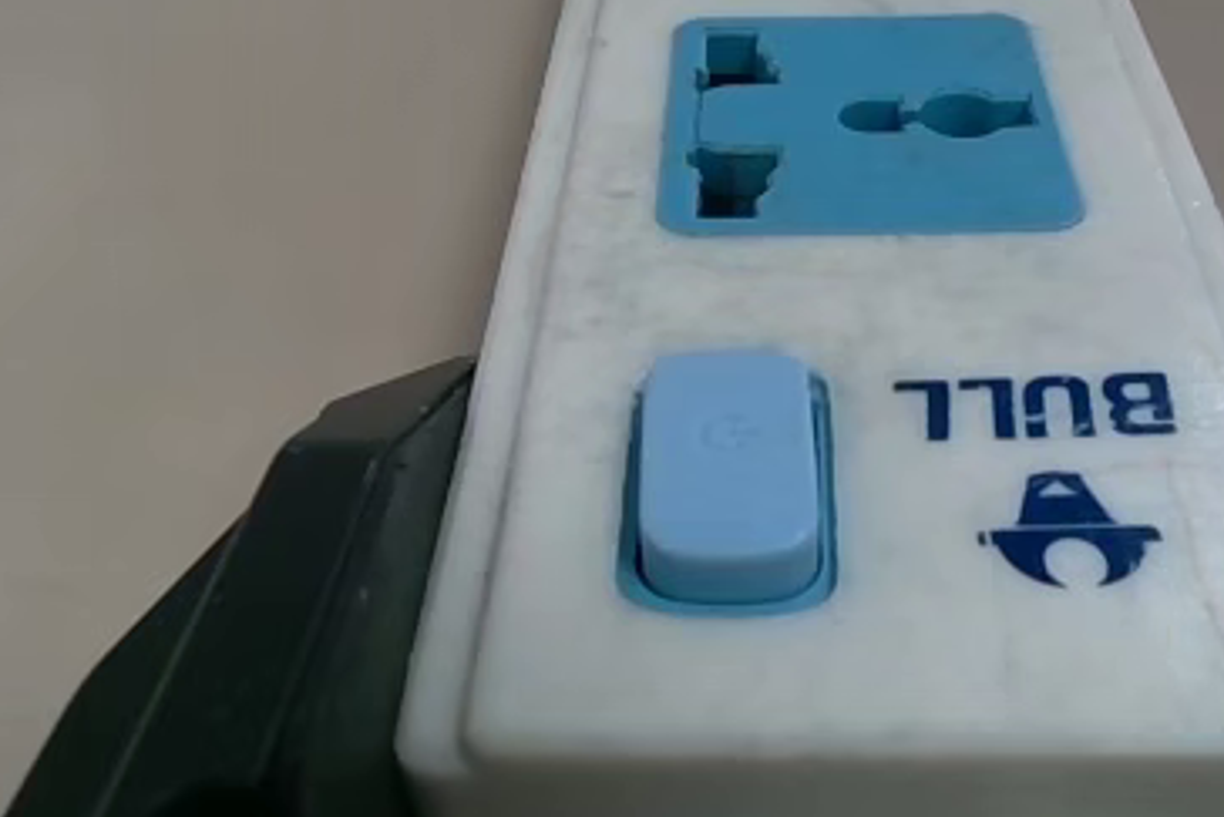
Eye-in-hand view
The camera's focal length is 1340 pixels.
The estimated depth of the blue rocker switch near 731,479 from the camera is 8 cm.
